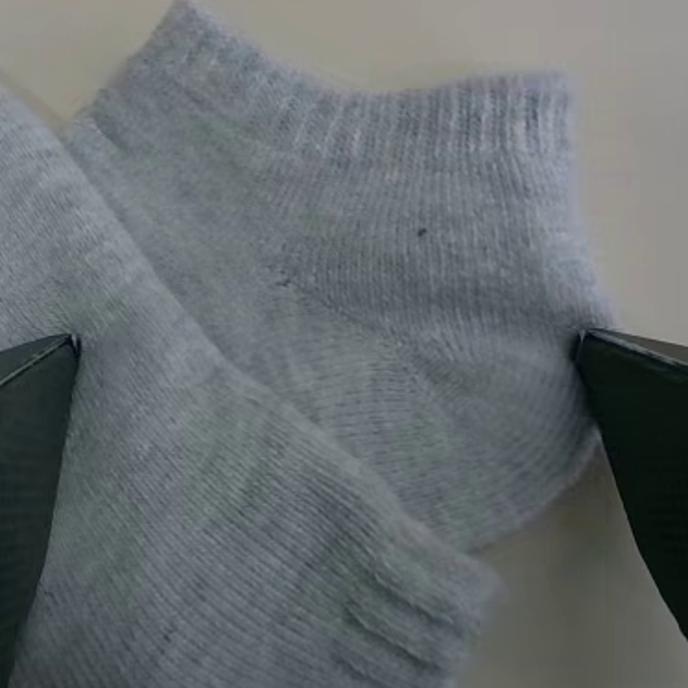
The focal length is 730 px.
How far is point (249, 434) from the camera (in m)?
0.09
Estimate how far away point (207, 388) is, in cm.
9.4
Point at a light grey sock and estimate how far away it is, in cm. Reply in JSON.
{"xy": [375, 251], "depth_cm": 9.9}
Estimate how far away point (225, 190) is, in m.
0.11
